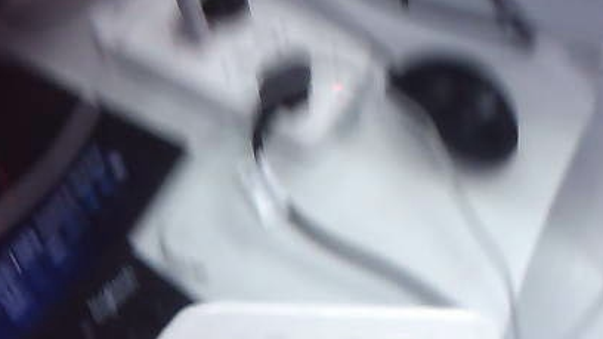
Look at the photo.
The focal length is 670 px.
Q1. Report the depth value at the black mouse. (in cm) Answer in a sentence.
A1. The estimated depth of the black mouse from the camera is 46.4 cm.

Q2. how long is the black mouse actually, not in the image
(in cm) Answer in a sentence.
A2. The longest measurement of the black mouse is around 9.9 cm.

